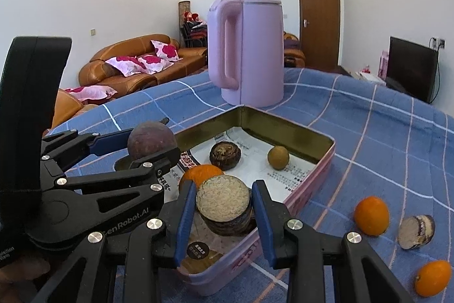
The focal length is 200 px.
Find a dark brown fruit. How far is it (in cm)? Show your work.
Pixel: (224, 155)
Opposite edges: (211, 147), (238, 162)
Size in pixels = √((238 - 211)² + (162 - 147)²) = 31 px
Real size ≈ 3.7 cm
Depth = focal length · real size / size in pixels = 200 · 3.7 / 31 = 23.9 cm
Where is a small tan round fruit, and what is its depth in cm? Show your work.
Pixel: (279, 157)
Opposite edges: (270, 165), (287, 149)
Size in pixels = √((287 - 270)² + (165 - 149)²) = 23 px
Real size ≈ 2.7 cm
Depth = focal length · real size / size in pixels = 200 · 2.7 / 23 = 23.5 cm
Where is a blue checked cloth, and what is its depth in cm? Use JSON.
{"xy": [385, 136], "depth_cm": 26.5}
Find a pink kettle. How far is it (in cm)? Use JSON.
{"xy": [247, 51], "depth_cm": 34.3}
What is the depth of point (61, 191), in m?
0.081
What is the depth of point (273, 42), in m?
0.342
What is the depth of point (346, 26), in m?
3.073
